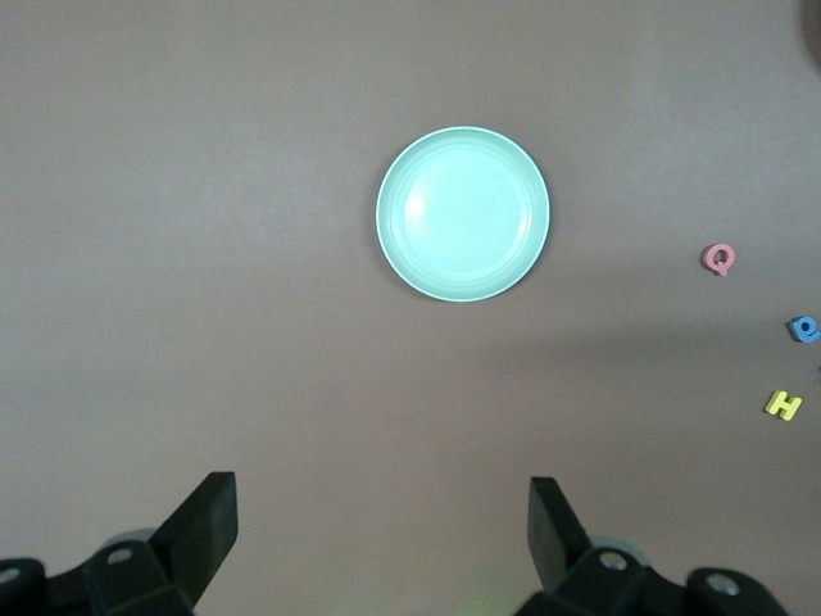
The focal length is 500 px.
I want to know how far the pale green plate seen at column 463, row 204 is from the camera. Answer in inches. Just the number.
23.3

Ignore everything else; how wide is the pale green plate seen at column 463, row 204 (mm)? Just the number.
199

